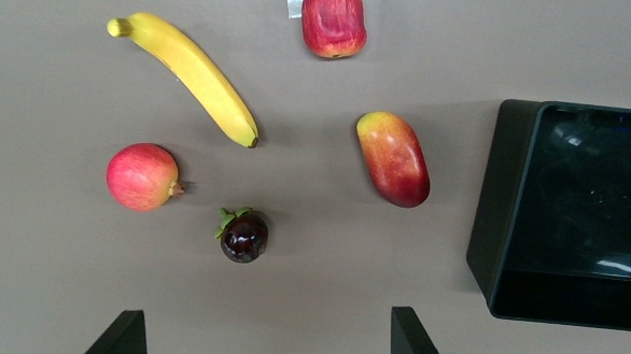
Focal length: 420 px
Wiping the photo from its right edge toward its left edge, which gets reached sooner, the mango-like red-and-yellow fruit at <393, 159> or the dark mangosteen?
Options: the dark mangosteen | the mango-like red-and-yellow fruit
the mango-like red-and-yellow fruit

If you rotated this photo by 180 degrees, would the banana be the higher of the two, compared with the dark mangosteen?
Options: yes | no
no

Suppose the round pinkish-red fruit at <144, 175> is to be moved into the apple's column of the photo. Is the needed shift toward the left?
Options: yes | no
no

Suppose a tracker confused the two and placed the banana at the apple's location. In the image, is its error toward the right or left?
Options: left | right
right

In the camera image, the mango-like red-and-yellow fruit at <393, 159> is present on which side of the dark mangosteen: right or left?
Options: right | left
right

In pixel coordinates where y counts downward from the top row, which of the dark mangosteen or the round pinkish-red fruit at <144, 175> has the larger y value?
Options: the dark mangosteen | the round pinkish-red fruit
the dark mangosteen

